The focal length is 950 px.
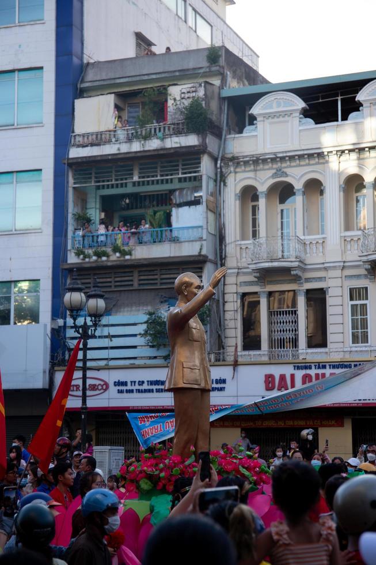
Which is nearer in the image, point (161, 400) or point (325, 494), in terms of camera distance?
point (325, 494)

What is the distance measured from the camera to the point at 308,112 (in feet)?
102

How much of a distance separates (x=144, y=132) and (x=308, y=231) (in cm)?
620

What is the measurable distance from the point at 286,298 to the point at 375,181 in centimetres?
450

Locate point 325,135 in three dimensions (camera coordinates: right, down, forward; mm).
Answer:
(4238, -4532, 29453)

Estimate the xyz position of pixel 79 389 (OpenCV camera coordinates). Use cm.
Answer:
(-340, 333, 2972)

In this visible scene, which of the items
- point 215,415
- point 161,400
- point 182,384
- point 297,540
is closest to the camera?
point 297,540

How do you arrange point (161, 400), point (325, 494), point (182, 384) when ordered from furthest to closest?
1. point (161, 400)
2. point (182, 384)
3. point (325, 494)

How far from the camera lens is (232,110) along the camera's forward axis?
3170 centimetres

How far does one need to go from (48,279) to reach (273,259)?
774 cm

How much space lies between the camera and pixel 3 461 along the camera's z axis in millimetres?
9336

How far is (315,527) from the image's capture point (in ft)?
14.2

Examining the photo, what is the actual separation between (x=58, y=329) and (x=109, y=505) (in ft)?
84.0

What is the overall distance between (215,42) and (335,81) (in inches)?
542

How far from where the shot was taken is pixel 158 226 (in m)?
30.6

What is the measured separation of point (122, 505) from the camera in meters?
9.42

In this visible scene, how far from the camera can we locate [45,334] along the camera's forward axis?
30875 mm

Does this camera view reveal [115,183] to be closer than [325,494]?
No

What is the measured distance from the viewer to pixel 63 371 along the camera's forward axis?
30.4 metres

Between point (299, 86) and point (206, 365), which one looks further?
point (299, 86)

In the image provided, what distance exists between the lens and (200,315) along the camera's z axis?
1149 inches

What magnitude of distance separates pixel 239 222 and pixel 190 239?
1744 mm

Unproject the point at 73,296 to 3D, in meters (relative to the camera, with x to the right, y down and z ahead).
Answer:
(-2.23, 0.28, 18.66)
